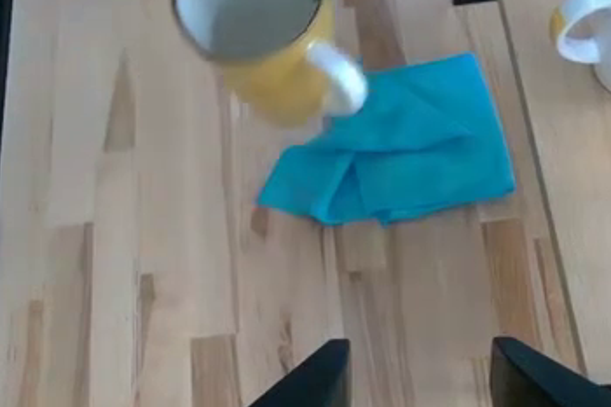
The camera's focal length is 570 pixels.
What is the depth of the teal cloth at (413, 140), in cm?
53.1
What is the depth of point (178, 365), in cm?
48.7
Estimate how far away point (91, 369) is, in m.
0.487
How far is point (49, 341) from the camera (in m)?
0.495
